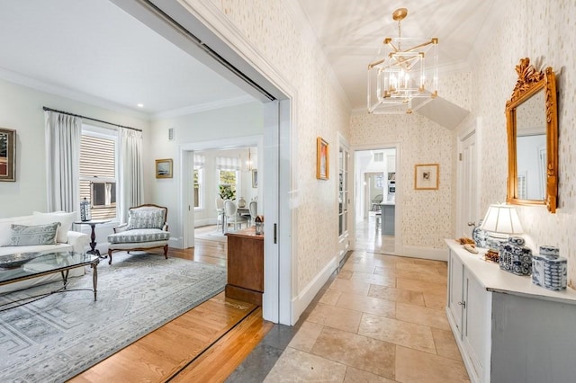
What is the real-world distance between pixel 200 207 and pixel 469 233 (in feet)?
23.8

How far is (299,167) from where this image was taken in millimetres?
2404

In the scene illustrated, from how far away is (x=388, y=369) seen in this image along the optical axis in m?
1.72

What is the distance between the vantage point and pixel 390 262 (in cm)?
422

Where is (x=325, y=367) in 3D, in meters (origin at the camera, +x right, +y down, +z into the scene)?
(0.27, 1.27, 1.73)

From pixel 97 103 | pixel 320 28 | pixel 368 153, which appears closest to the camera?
pixel 320 28

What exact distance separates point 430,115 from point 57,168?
20.8ft

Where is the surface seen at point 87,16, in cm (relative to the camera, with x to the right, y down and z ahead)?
(-195, -170, 233)

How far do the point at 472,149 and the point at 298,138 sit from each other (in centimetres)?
254

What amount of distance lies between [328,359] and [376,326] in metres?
0.67

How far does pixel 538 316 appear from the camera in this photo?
47.9 inches

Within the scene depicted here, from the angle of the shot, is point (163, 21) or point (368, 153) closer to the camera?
point (163, 21)

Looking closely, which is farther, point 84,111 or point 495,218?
point 84,111

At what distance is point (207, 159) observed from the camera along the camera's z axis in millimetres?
8172

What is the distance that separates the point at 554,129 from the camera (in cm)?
141

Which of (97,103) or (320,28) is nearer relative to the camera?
(320,28)

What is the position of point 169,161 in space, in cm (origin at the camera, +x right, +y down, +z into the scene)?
(-258, -66, 524)

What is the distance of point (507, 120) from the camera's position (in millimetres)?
2025

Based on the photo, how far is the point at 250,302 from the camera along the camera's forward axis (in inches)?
106

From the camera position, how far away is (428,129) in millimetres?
4336

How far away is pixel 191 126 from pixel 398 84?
4.14 meters

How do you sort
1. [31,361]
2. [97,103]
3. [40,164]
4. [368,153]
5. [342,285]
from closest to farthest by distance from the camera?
[31,361] < [342,285] < [40,164] < [97,103] < [368,153]

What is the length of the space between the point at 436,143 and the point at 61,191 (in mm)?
6511
